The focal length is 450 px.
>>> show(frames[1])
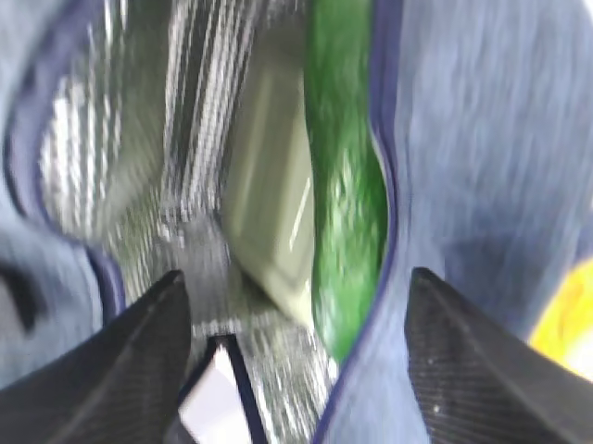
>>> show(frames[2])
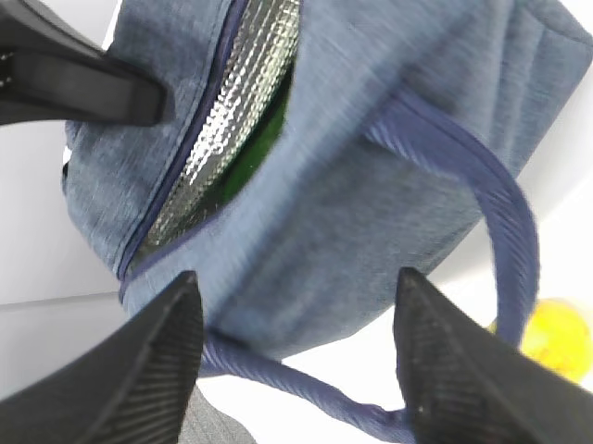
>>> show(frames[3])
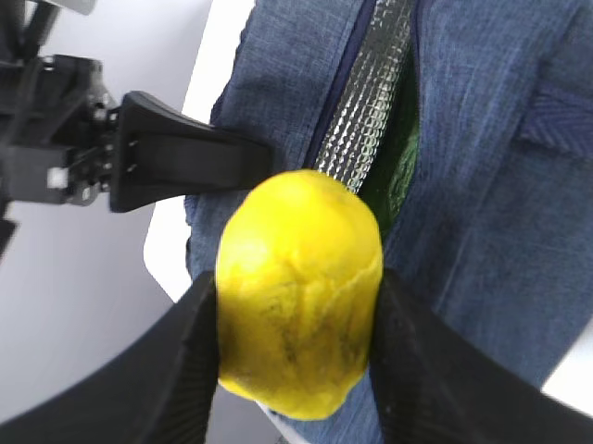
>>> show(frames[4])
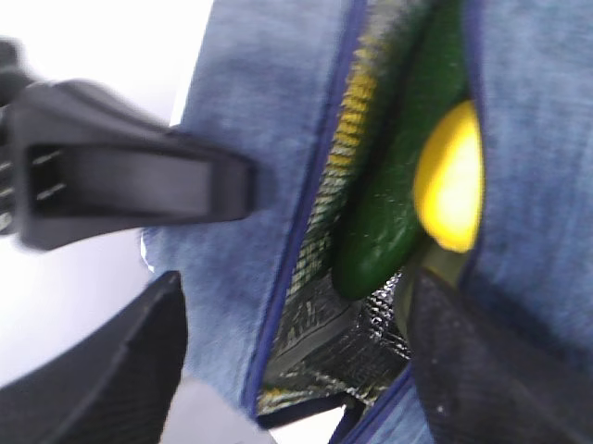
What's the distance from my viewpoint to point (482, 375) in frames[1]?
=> It's roughly 3.0 inches from the lens.
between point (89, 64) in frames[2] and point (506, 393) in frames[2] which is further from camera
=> Point (89, 64) in frames[2], it's more distant.
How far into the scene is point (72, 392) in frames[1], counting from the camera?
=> It's 2.7 inches away.
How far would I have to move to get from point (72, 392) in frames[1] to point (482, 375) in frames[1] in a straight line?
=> About 2.5 inches apart.
